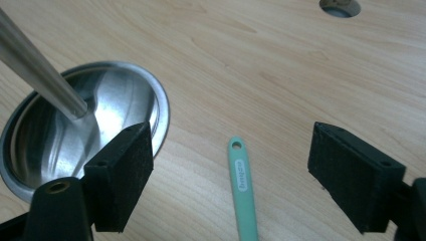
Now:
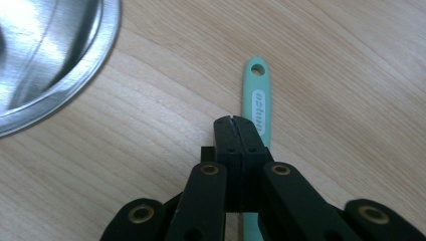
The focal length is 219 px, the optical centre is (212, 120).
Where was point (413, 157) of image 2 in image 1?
hidden
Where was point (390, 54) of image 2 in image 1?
[358, 126]
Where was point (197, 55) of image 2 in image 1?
[219, 138]
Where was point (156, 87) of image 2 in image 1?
[193, 162]
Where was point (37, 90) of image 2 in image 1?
hidden
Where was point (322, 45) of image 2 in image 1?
[306, 124]
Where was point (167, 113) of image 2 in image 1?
[201, 180]
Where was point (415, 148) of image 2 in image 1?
hidden
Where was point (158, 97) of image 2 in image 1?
[195, 169]
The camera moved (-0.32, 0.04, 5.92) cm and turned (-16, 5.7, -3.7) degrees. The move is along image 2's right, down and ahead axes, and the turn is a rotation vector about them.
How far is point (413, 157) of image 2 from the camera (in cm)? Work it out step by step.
Same point in image 1: hidden, so can't triangulate
Depth by eye ≈ 12.1 cm
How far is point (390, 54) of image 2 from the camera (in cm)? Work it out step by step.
Same point in image 1: (358, 126)
Lens distortion: small
With the camera's turn undone = (358, 126) rotated by (16, -5.7, 3.7) degrees = (333, 74)
Disparity in x = 333 − 390 = -57 px
Pixels from centre = 333 − 212 = 121 px
Depth = (focal length × move right − pixels from centre × move ahead) / disparity = (219 × (-0.32) − 121 × 5.92) / (-57) = (-70.08 − 716.32) / (-57) = -786.4 / (-57) = 13.8 cm
